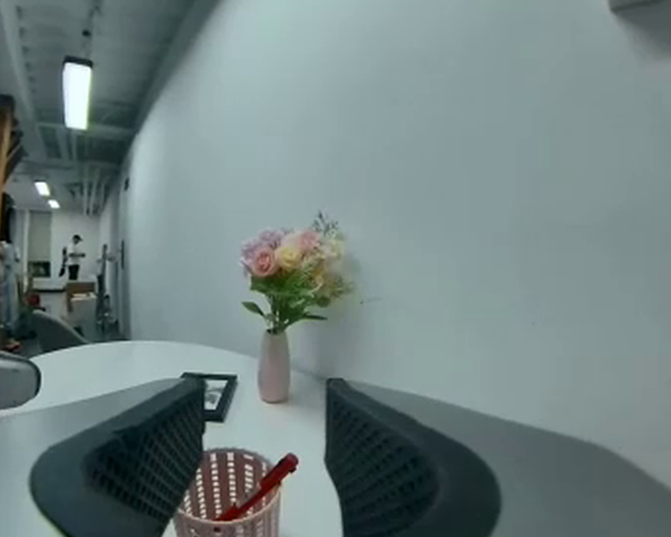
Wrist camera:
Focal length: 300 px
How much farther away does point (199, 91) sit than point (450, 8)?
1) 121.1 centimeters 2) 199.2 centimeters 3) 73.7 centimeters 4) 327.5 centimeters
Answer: 3) 73.7 centimeters
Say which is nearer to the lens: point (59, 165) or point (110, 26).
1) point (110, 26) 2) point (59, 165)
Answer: 1) point (110, 26)
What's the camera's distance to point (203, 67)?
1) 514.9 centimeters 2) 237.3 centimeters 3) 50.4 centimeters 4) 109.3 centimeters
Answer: 4) 109.3 centimeters
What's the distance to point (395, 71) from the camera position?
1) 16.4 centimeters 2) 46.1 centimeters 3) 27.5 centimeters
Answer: 2) 46.1 centimeters
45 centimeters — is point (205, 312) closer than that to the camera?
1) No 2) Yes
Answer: 1) No
